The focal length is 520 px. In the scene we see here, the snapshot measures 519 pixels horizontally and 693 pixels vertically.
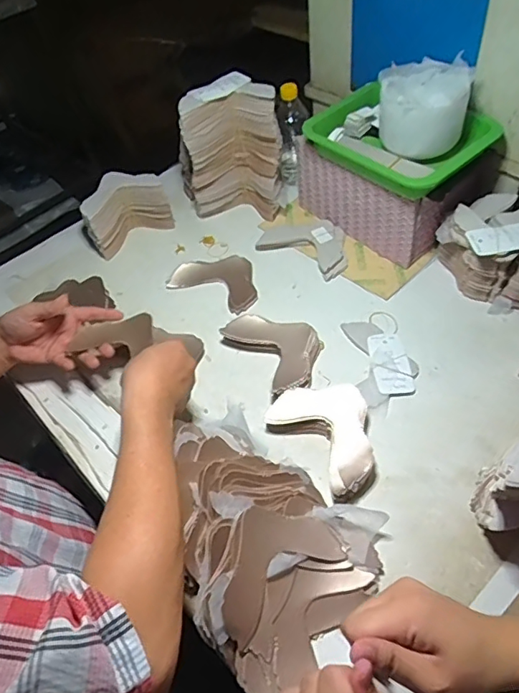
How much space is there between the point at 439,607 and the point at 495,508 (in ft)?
0.757

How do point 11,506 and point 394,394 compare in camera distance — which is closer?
point 11,506

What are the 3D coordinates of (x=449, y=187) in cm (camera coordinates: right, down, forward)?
(30.9, -25.8, 84.0)

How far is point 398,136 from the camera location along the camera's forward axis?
2.602 ft

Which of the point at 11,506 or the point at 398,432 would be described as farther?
the point at 398,432

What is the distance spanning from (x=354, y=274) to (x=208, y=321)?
0.873 feet

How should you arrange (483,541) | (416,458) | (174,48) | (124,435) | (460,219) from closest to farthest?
1. (124,435)
2. (483,541)
3. (416,458)
4. (460,219)
5. (174,48)

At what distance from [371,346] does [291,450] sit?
20.5cm

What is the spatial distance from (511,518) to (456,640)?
9.48 inches

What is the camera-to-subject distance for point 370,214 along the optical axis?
2.839 ft

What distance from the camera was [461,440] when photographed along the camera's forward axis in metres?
0.687

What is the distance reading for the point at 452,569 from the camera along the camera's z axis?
0.585 meters

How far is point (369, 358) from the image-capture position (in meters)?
0.767

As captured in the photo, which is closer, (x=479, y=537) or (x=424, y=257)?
(x=479, y=537)

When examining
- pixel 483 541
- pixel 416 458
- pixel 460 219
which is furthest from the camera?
pixel 460 219

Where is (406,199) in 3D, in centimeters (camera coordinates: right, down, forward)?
(22.0, -21.9, 77.0)

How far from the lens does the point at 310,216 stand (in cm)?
98.5

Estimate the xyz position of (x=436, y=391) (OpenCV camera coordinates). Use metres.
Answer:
(0.253, 0.064, 0.738)

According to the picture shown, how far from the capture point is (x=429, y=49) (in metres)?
0.821

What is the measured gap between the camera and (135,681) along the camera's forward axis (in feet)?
1.222

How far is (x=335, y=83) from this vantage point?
38.60 inches

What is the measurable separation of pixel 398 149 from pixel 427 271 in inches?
8.32

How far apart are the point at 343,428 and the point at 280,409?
3.45 inches
